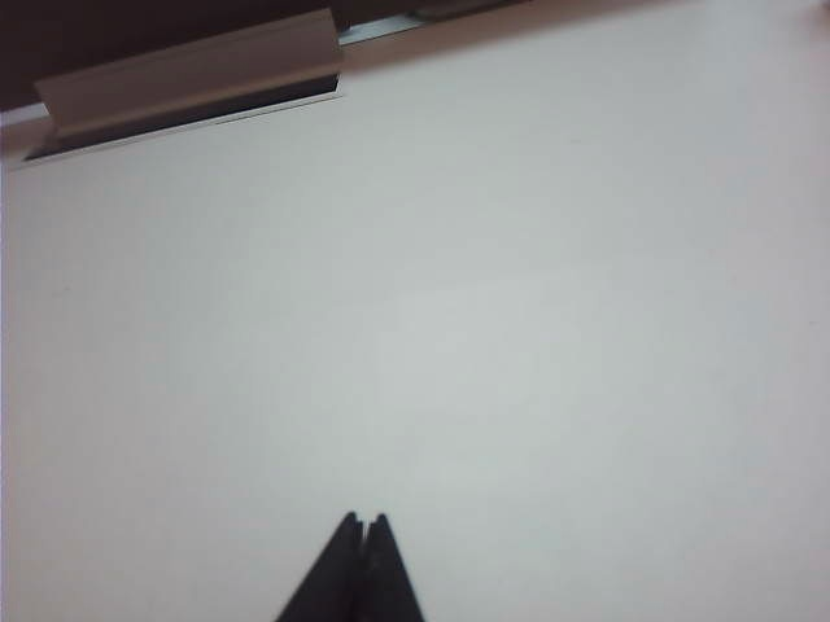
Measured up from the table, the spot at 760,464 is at 0 millimeters.
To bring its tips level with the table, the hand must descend 135 millimeters.
